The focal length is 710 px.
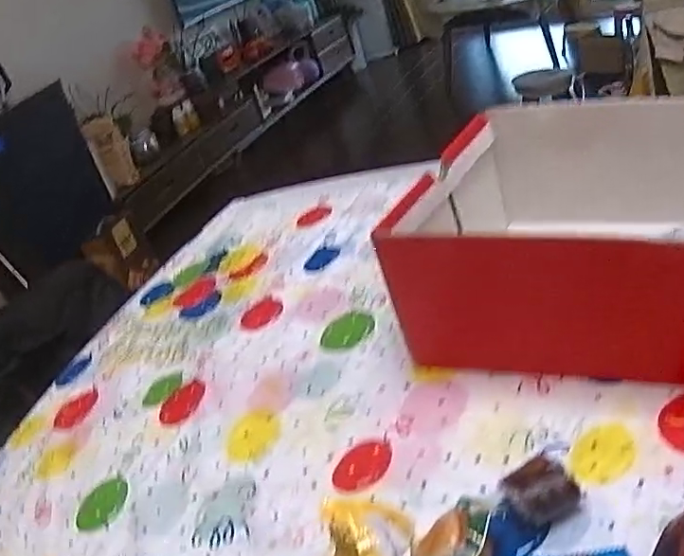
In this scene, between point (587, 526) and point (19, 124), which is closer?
point (587, 526)

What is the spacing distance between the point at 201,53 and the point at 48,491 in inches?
138.46

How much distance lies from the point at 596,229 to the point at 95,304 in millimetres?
620

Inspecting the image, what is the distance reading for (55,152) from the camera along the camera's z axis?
8.221 ft

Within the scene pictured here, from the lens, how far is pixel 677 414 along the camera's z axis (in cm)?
36.6

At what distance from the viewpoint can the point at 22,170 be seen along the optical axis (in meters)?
2.369

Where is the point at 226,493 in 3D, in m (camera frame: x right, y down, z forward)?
(-0.077, 0.136, 0.442)

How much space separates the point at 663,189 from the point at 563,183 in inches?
3.37

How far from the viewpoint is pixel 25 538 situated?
1.561 ft

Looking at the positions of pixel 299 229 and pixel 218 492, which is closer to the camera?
pixel 218 492

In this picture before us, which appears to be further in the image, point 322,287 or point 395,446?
point 322,287

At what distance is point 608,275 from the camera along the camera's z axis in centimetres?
36.1

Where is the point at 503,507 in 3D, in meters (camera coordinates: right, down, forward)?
(0.083, 0.118, 0.347)

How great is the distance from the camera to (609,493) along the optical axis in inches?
13.26

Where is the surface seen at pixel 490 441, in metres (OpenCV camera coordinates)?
(0.087, 0.096, 0.401)

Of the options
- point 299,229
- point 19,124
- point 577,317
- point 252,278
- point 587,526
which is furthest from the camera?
point 19,124

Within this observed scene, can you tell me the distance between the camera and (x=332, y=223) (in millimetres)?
750

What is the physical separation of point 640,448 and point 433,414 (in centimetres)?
13.5

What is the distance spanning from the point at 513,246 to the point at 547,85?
2823 mm

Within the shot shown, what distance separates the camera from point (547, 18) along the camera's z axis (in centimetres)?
345.6

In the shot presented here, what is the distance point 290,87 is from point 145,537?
3.821 metres

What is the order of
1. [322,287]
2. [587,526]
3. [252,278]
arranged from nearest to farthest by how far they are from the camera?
[587,526] < [322,287] < [252,278]

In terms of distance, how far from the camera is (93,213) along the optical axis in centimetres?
264.9
